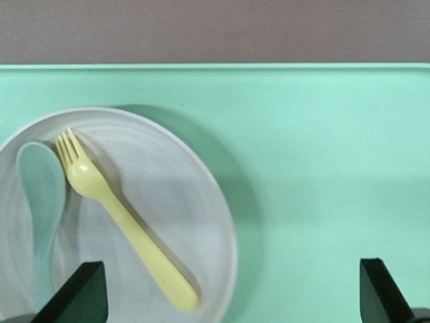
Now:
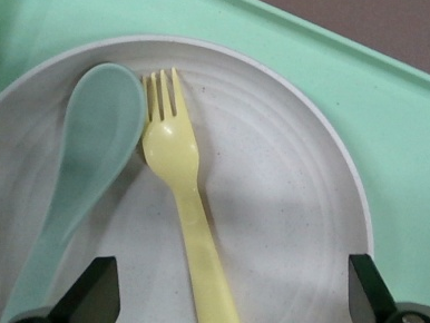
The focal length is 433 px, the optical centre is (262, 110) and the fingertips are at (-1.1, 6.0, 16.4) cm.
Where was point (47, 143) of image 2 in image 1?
[21, 203]
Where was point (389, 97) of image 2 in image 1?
[212, 87]
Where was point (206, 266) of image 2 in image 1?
[141, 241]
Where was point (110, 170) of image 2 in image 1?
[59, 205]
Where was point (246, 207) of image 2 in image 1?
[152, 195]
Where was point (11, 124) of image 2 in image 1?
out of view
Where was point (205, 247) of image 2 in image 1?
[135, 230]
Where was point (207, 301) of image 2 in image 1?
[149, 261]
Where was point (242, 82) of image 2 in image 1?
[111, 120]
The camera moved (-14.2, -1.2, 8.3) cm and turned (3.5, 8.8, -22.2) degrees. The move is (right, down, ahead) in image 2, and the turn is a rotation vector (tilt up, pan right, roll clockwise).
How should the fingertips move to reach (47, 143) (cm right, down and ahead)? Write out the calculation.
Match in image 1: (21, 203)
Lens distortion: small
Corrected for the turn = (21, 203) rotated by (-3.5, -8.8, 22.2) degrees = (-102, 118)
Parallax in x = -102 - 47 = -149 px
Pixels from centre = -102 - 262 = -364 px
Depth = (focal length · move right - pixels from centre · move ahead) / parallax = (433 · (-14.2) - (-364) · 8.3) / (-149) = (-6148.6 - (-3021.2)) / (-149) = -3127.4 / (-149) = 21.0 cm
Right of the camera = (x - centre x) · depth / focal length = (47 - 262) · 21.0 / 433 = -10.4 cm
Down from the camera = (y - centre y) · depth / focal length = (143 - 110) · 21.0 / 433 = 1.6 cm
Offset = (right, down, depth) - fingertips = (-10.4, 1.6, 21.0) - (-1.1, 6.0, 16.4) = (-9.3, -4.4, 4.6) cm
Would the fingertips close on that exact spot? no
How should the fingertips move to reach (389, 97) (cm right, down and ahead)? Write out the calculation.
Match in image 1: (212, 87)
Lens distortion: small
Corrected for the turn = (212, 87) rotated by (-3.5, -8.8, 22.2) degrees = (153, 82)
Parallax in x = 153 - 389 = -236 px
Pixels from centre = 153 - 262 = -109 px
Depth = (focal length · move right - pixels from centre · move ahead) / parallax = (433 · (-14.2) - (-109) · 8.3) / (-236) = (-6148.6 - (-904.7)) / (-236) = -5243.9 / (-236) = 22.2 cm
Right of the camera = (x - centre x) · depth / focal length = (389 - 262) · 22.2 / 433 = 6.5 cm
Down from the camera = (y - centre y) · depth / focal length = (97 - 110) · 22.2 / 433 = -0.7 cm
Offset = (right, down, depth) - fingertips = (6.5, -0.7, 22.2) - (-1.1, 6.0, 16.4) = (7.6, -6.7, 5.8) cm
Would the fingertips close on that exact spot? no
